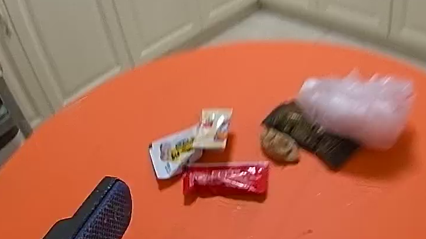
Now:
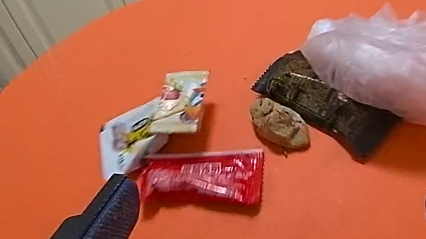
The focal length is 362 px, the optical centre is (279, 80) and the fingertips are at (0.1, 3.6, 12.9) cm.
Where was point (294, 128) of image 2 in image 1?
[289, 148]
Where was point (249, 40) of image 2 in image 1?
[258, 91]
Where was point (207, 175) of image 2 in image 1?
[231, 176]
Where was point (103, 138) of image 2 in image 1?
[152, 152]
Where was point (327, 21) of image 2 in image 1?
[314, 79]
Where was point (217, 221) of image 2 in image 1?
[235, 205]
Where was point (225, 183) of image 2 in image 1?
[243, 181]
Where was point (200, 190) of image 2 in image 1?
[226, 185]
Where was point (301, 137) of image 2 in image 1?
[294, 155]
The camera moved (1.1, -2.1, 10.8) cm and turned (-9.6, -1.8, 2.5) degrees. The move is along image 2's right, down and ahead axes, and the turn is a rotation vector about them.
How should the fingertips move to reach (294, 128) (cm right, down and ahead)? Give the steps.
Match in image 1: (289, 148)
Lens distortion: small
Corrected for the turn = (289, 148) rotated by (9.6, 1.8, -2.5) degrees = (302, 86)
Parallax in y = 86 - 128 = -42 px
Pixels from centre = 86 - 80 = 6 px
Depth = (focal length × move down - pixels from centre × move ahead) / parallax = (362 × (-2.1) - 6 × 10.8) / (-42) = (-760.2 - 64.8) / (-42) = -825 / (-42) = 19.6 cm
Right of the camera = (x - centre x) × depth / focal length = (294 - 279) × 19.6 / 362 = 0.8 cm
Down from the camera = (y - centre y) × depth / focal length = (128 - 80) × 19.6 / 362 = 2.6 cm
Offset = (right, down, depth) - fingertips = (0.8, 2.6, 19.6) - (0.1, 3.6, 12.9) = (0.7, -1.0, 6.7) cm
If I closed now, would that point be between the fingertips? no
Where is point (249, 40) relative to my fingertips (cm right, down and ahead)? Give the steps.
Match in image 1: (258, 91)
Lens distortion: too large to triangulate
Estimated depth ≈ 27.7 cm
Right of the camera = (x - centre x) × depth / focal length = (249 - 279) × 27.7 / 362 = -2.3 cm
Down from the camera = (y - centre y) × depth / focal length = (40 - 80) × 27.7 / 362 = -3.1 cm
Offset = (right, down, depth) - fingertips = (-2.3, -3.1, 27.7) - (0.1, 3.6, 12.9) = (-2.4, -6.7, 14.8) cm
If I closed now, would that point be between the fingertips? no
